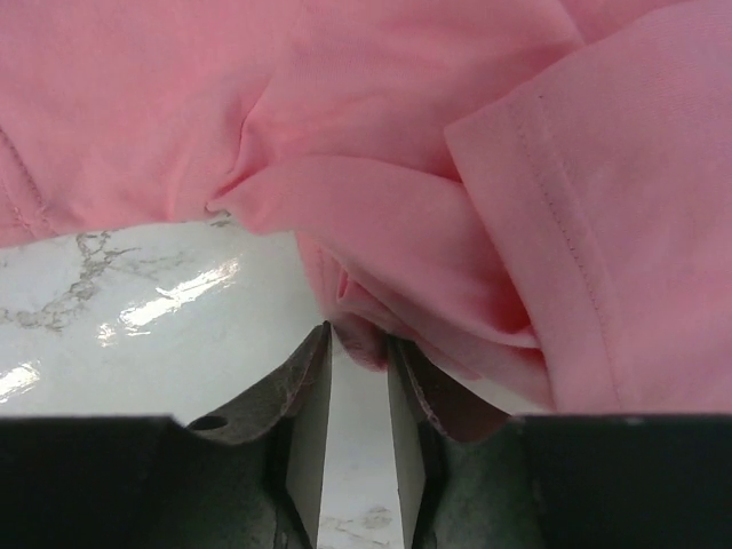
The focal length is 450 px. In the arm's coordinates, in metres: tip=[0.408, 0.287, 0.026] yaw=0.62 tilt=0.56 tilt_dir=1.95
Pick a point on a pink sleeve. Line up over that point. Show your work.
Pink sleeve: pixel (596, 172)
Where the gripper would land: (358, 337)
Gap right in the image ≈ 0.051 m
Gap up in the image ≈ 0.057 m
Image right, in the arm's axes = (cos(yaw), sin(yaw)) = (cos(0.62), sin(0.62)) = (0.814, 0.581)
Image up, in the arm's axes = (-sin(yaw), cos(yaw)) = (-0.581, 0.814)
Move = gap right × image right + gap up × image up = 0.051 × (0.814, 0.581) + 0.057 × (-0.581, 0.814) = (0.008, 0.076) m
New position = tip + move = (0.408, 0.287) + (0.008, 0.076) = (0.416, 0.363) m
Distance to move = √(0.008² + 0.076²) = 0.076 m
Lined up before the move (within 0.02 m)? 0.076 ≥ 0.02, so no
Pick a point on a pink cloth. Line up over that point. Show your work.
Pink cloth: pixel (499, 176)
Where the gripper would land: (358, 337)
Gap right in the image ≈ 0.029 m
Gap up in the image ≈ 0.056 m
Image right, in the arm's axes = (cos(yaw), sin(yaw)) = (cos(0.62), sin(0.62)) = (0.814, 0.581)
Image up, in the arm's axes = (-sin(yaw), cos(yaw)) = (-0.581, 0.814)
Move = gap right × image right + gap up × image up = 0.029 × (0.814, 0.581) + 0.056 × (-0.581, 0.814) = (-0.009, 0.062) m
New position = tip + move = (0.408, 0.287) + (-0.009, 0.062) = (0.399, 0.349) m
Distance to move = √((-0.009)² + 0.062²) = 0.063 m
Lined up before the move (within 0.02 m)? 0.063 ≥ 0.02, so no
